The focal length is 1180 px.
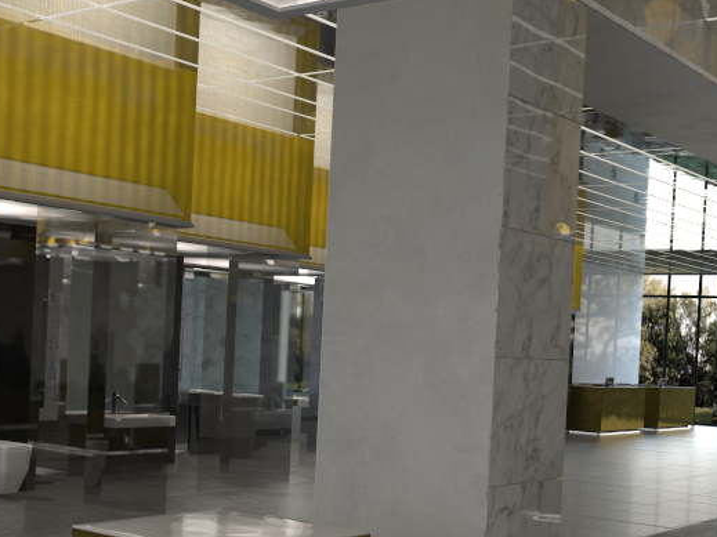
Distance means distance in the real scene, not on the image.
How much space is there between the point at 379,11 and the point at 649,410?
115 feet

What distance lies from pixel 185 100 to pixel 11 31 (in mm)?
2948

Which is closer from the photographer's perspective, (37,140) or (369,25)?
(369,25)

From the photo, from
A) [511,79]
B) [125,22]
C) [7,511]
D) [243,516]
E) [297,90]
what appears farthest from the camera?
[297,90]

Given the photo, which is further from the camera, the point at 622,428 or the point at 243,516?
the point at 622,428

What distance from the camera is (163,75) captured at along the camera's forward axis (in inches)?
595

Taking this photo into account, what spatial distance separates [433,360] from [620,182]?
15856mm

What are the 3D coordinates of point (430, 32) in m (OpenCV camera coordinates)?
(0.55, -1.87, 9.75)

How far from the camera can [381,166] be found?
9.89 metres

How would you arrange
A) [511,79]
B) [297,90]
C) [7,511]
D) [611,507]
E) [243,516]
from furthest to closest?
[611,507]
[297,90]
[7,511]
[511,79]
[243,516]

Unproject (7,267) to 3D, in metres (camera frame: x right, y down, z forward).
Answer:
(-5.08, -0.04, 16.65)

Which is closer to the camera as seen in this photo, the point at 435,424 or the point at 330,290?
the point at 435,424

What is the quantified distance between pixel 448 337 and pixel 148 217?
6.44 metres

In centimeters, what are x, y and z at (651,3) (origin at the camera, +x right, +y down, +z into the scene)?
(269, -245, 1174)

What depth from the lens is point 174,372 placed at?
72.0 ft

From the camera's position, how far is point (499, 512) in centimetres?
929

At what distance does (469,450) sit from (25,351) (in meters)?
9.57

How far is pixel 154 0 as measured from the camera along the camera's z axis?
12409 mm

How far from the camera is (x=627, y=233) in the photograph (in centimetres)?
3421

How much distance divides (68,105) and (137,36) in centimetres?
114

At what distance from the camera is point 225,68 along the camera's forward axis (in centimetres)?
1538

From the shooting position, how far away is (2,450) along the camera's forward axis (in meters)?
15.6

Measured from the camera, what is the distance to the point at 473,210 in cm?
940
